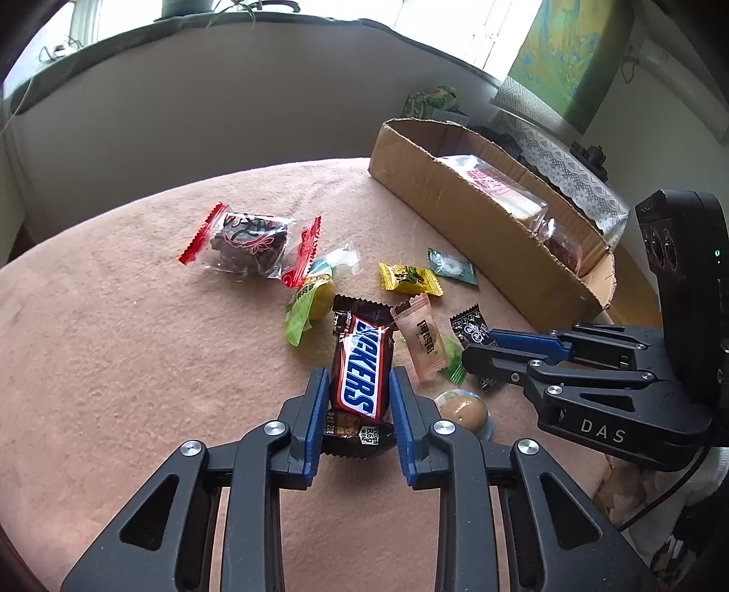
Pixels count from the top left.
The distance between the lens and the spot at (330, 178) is ten inches.
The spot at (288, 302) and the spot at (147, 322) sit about four inches from each other.
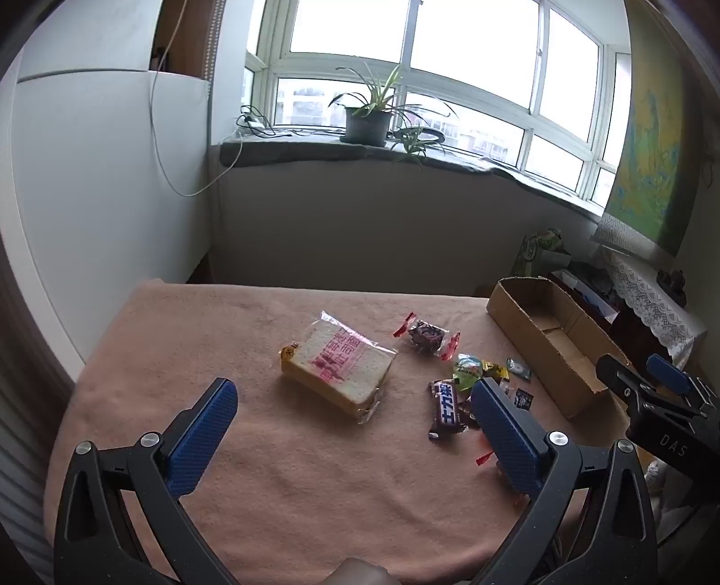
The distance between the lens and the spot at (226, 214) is thirty inches.
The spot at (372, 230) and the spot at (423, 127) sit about twenty-seven inches from each other.
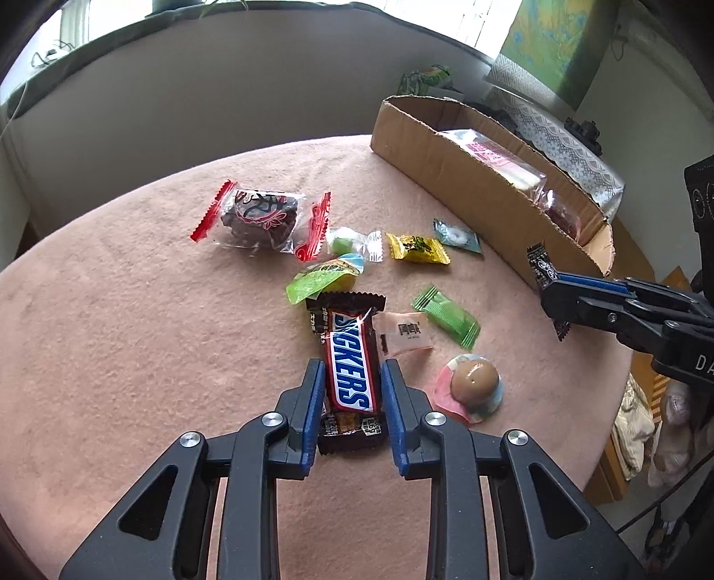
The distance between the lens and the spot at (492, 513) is four inches.
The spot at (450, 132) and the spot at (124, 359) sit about thirteen inches from each other.
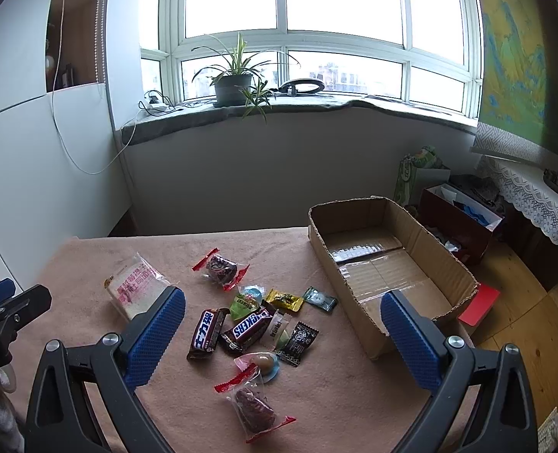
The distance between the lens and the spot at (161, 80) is forty-five inches.
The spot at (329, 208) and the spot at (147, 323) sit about fourteen inches from each other.
